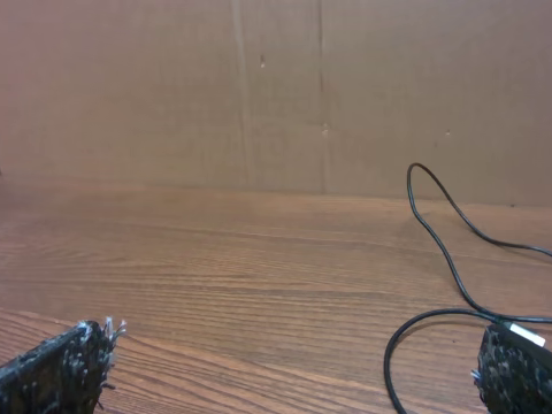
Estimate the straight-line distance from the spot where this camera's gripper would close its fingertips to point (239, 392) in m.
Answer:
0.241

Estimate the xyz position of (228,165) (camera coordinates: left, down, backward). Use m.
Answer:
(0.088, -0.079, -0.706)

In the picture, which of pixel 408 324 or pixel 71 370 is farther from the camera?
pixel 408 324

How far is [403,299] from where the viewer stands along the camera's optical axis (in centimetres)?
38.4

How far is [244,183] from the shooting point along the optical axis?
0.709 m

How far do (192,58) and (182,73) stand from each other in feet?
0.112

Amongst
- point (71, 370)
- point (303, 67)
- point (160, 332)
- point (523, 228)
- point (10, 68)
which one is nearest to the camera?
point (71, 370)

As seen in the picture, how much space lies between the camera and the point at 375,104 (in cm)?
56.7

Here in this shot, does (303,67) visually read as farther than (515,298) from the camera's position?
Yes

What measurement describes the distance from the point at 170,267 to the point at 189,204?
0.201 m

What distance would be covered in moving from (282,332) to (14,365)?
307mm

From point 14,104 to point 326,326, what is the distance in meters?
0.850

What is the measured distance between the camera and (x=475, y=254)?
441 mm

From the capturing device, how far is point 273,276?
0.445 metres

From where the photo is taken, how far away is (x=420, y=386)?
287 millimetres

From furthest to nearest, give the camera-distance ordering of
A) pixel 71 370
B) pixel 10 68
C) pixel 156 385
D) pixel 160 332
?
pixel 10 68 > pixel 160 332 > pixel 156 385 > pixel 71 370

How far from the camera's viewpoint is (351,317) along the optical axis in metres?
0.367

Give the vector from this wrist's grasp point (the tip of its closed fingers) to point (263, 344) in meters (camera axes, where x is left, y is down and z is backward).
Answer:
(0.016, 0.093, -0.254)

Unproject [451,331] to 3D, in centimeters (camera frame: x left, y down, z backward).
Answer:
(-16.3, 11.6, -33.5)

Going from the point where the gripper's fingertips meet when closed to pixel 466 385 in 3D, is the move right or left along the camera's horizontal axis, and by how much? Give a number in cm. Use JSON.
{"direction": "right", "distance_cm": 14.4}

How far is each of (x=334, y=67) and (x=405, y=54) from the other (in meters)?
0.106

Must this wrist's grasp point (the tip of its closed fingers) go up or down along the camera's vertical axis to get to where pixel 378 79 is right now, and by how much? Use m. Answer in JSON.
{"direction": "up", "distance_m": 0.226}

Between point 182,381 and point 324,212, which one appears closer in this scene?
point 182,381

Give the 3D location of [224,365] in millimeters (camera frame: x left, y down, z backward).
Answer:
(44, 139, -331)

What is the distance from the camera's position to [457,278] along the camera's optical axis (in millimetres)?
397

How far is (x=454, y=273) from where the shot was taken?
0.405 meters

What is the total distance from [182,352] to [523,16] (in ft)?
1.859
